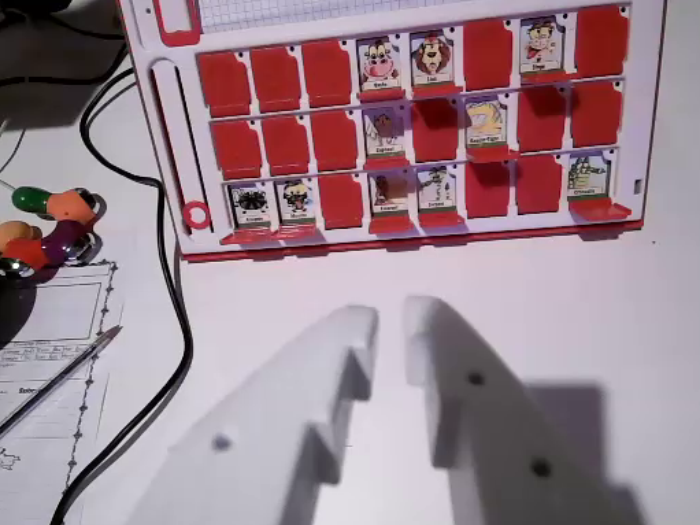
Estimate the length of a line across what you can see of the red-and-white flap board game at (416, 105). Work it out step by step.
True size ≈ 30.7 cm
Opposite edges: (144, 105), (654, 105)
Size in pixels = 654 − 144 = 510 px
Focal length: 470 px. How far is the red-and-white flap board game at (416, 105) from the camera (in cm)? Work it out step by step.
Depth = focal length × true size ÷ size in pixels = 470 × 30.7 ÷ 510 = 28.3 cm
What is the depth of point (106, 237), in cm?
35.8
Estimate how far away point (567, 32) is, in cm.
26.9
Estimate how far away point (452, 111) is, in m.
0.288
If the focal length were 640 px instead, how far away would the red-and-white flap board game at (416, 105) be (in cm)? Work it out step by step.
Depth = focal length × true size ÷ size in pixels = 640 × 30.7 ÷ 510 = 38.5 cm
